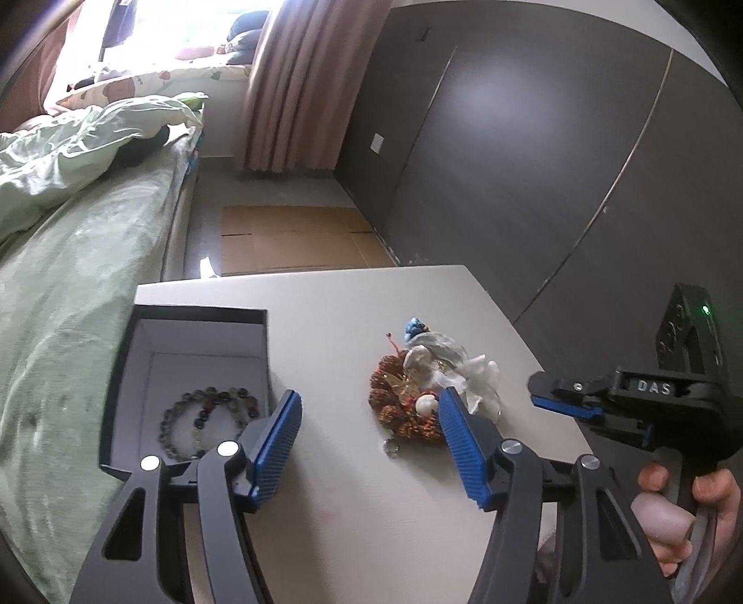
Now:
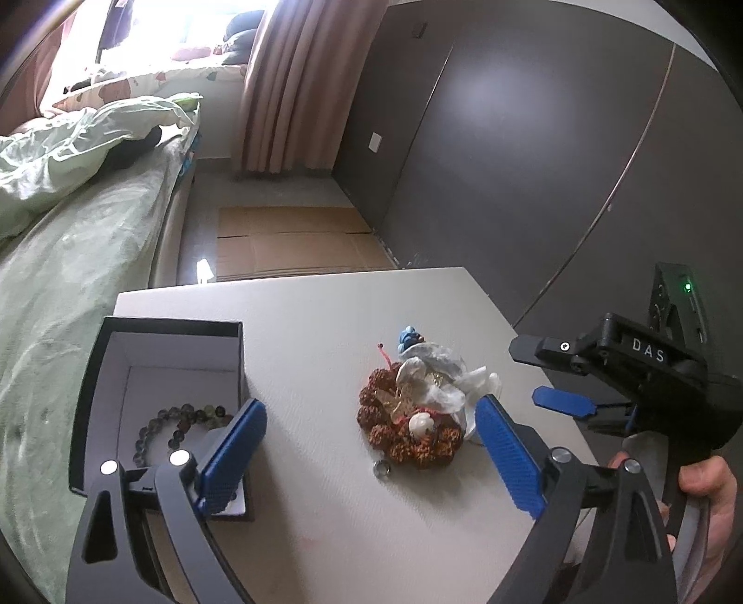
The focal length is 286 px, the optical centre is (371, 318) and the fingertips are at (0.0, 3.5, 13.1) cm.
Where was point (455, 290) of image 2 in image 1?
[457, 286]
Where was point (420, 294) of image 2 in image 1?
[423, 290]
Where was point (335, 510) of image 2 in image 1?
[349, 484]
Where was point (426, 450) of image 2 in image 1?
[432, 428]
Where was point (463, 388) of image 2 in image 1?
[464, 374]
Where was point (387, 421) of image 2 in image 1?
[396, 402]
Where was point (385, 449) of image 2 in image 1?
[394, 428]
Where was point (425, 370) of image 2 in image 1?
[429, 357]
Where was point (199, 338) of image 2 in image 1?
[226, 325]
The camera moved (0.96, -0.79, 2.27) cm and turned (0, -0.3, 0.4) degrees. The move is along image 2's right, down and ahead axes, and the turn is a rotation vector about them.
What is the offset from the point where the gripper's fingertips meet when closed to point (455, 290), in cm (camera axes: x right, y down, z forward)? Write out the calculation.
In image 1: (457, 286)
Lens distortion: small
Corrected for the turn = (457, 286) rotated by (0, 0.3, -0.4) degrees = (458, 285)
Shift in y = 285 - 290 = -5 px, too small to triangulate
Estimated depth ~ 35.8 cm
Right of the camera ~ 10.9 cm
Down from the camera ~ -3.7 cm
From the fingertips = (right, down, depth) - fingertips = (10.9, -3.7, 35.8) - (0.0, 3.5, 13.1) = (10.9, -7.2, 22.7) cm
Would the fingertips close on that exact spot? no
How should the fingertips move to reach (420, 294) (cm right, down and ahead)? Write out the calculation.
In image 1: (423, 290)
Lens distortion: small
Corrected for the turn = (423, 290) rotated by (0, 0.3, -0.4) degrees = (424, 290)
Shift in x = 424 - 420 = 4 px, too small to triangulate
Estimated depth ~ 33.0 cm
Right of the camera = (x - centre x) * depth / focal length = (420 - 371) * 33.0 / 286 = 5.7 cm
Down from the camera = (y - centre y) * depth / focal length = (294 - 318) * 33.0 / 286 = -2.8 cm
From the fingertips = (right, down, depth) - fingertips = (5.7, -2.8, 33.0) - (0.0, 3.5, 13.1) = (5.7, -6.3, 19.9) cm
Would the fingertips close on that exact spot? no
